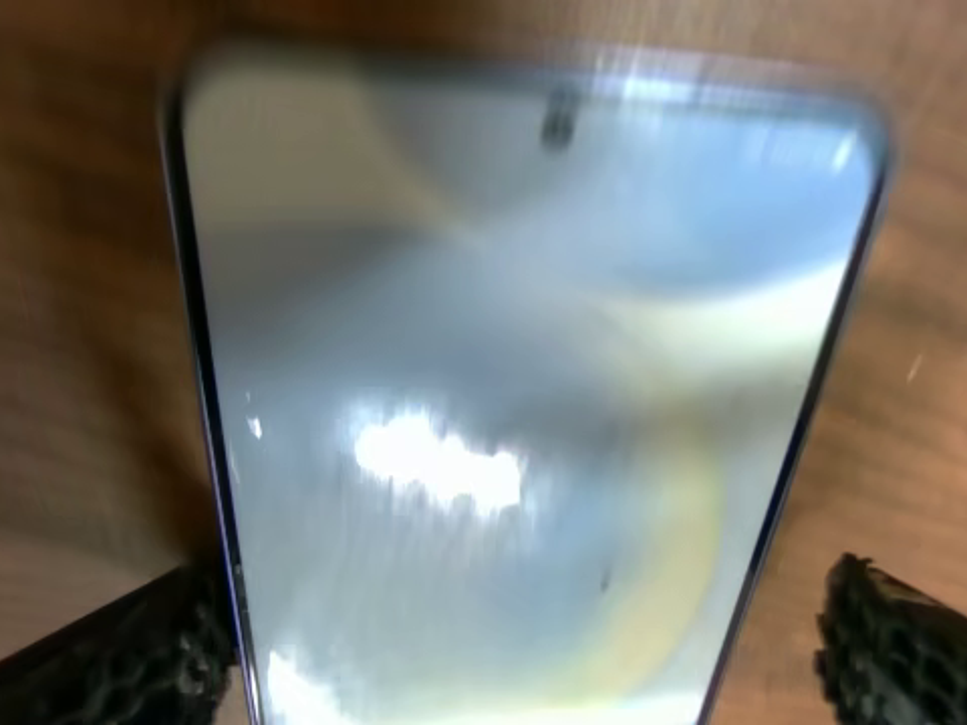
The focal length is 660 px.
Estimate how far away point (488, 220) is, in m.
0.073
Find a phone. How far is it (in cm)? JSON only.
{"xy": [522, 258], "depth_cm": 7.5}
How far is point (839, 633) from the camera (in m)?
0.100
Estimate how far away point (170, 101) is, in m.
0.067
